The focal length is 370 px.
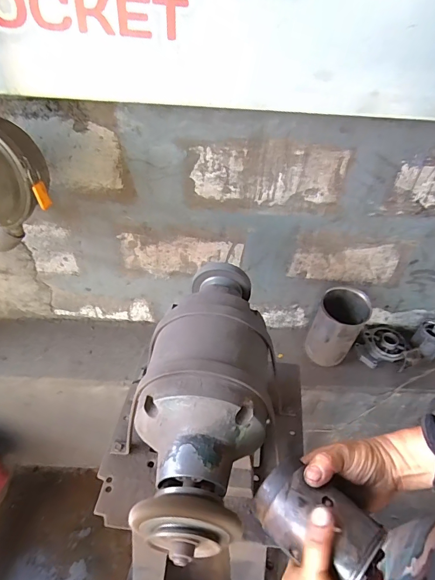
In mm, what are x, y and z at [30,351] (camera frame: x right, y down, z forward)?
(-494, 165, 1018)

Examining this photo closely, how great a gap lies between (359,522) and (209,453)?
0.159 metres

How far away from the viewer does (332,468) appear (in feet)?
1.235

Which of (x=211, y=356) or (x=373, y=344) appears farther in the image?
(x=373, y=344)

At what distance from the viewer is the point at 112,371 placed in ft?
3.205

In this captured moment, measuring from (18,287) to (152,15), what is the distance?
723mm

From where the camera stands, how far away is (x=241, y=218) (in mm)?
855

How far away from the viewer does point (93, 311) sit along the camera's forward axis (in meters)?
1.059

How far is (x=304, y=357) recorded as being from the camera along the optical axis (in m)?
1.071

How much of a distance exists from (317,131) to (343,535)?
663mm

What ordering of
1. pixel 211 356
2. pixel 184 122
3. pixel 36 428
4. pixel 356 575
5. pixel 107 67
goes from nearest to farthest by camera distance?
pixel 356 575
pixel 211 356
pixel 107 67
pixel 184 122
pixel 36 428

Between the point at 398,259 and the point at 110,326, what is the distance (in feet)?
2.607

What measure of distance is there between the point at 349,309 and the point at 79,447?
0.956m

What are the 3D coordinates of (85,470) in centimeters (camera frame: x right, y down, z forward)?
(-45.0, 62.0, 129.5)

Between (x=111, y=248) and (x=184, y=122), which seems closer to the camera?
(x=184, y=122)

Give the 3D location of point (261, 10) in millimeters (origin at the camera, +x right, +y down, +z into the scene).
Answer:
(71, -441, 591)

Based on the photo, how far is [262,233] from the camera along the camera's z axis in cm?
88.4

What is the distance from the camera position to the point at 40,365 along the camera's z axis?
0.985 meters

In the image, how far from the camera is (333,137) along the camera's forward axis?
2.394ft

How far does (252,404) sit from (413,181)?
64.6 centimetres

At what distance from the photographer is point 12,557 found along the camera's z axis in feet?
3.525

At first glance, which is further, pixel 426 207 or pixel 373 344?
pixel 373 344

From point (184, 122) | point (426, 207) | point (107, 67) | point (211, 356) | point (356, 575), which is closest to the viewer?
point (356, 575)
